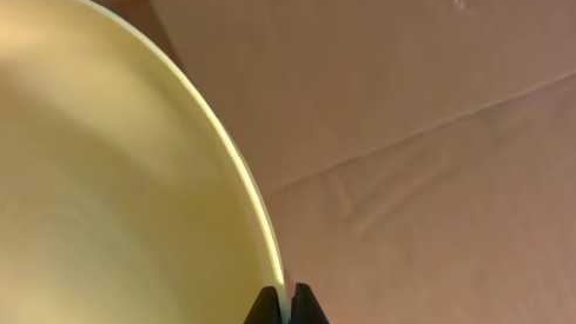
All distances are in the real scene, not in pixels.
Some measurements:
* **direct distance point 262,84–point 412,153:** 21.6 cm
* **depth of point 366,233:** 50.8 cm
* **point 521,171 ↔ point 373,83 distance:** 17.9 cm
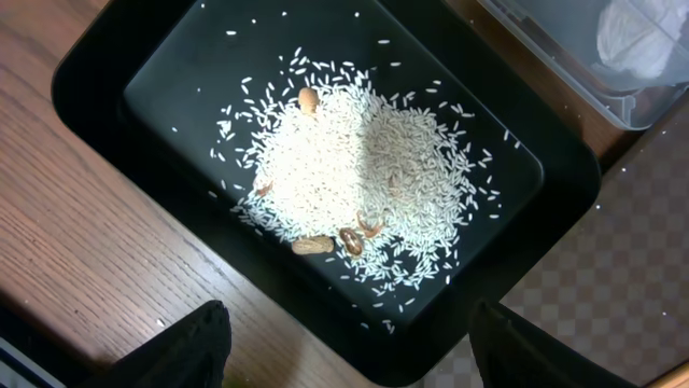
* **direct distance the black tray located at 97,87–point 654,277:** 39.0 cm
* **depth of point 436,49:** 21.9 cm
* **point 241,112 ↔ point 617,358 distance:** 31.8 cm
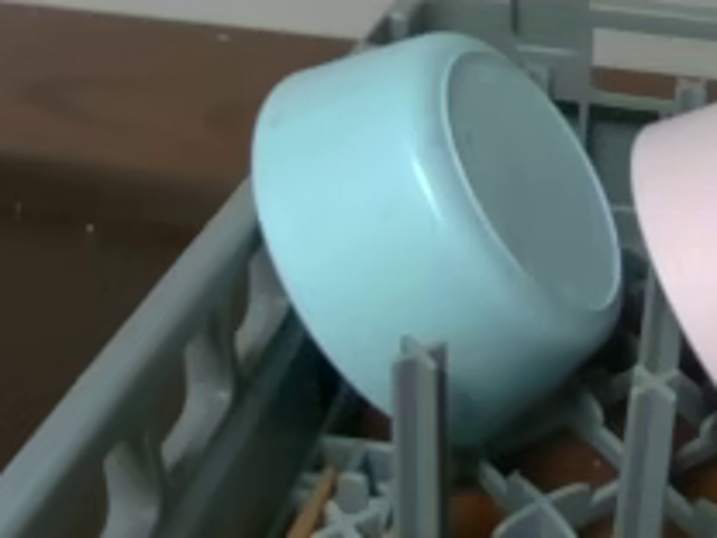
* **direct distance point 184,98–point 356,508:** 30.4 cm
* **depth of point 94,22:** 65.9 cm
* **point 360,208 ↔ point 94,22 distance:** 42.3 cm
